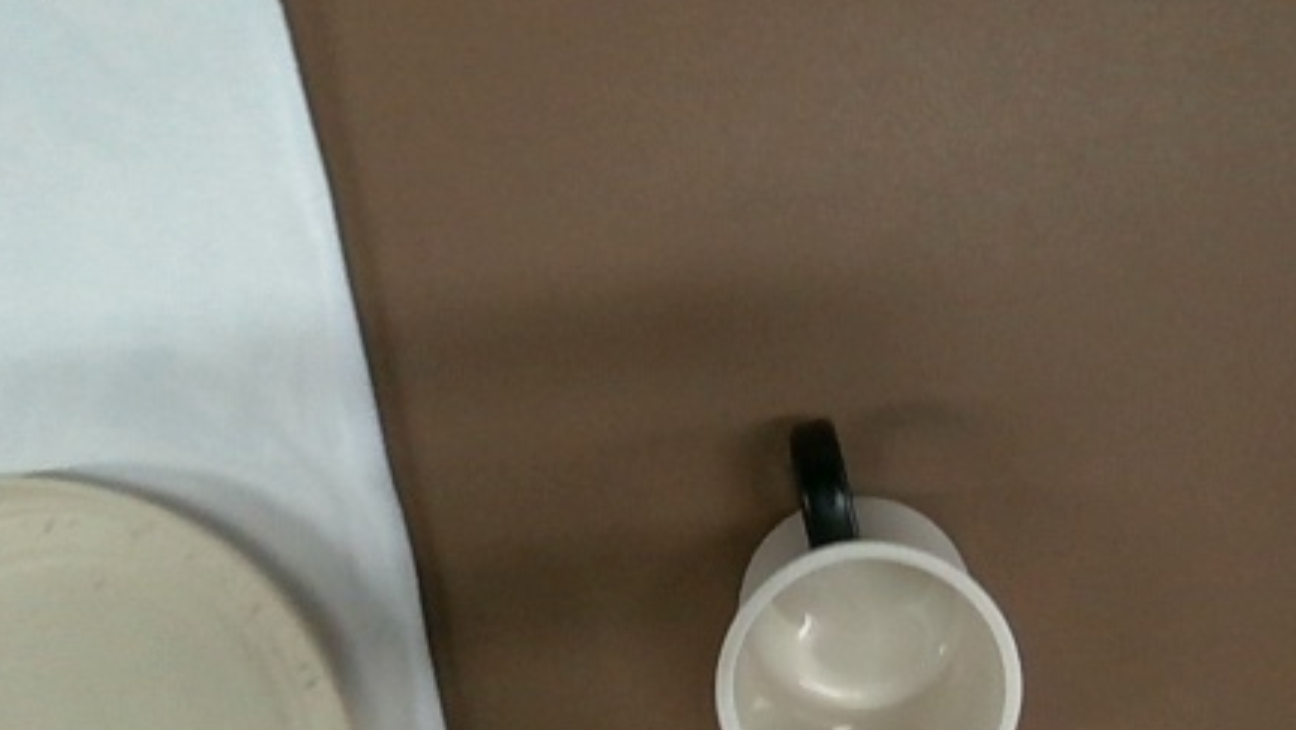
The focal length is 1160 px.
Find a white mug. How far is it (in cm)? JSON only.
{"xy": [869, 686], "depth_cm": 44.1}
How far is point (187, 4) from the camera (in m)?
0.402
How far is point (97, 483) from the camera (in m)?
0.428
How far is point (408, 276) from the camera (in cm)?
42.1
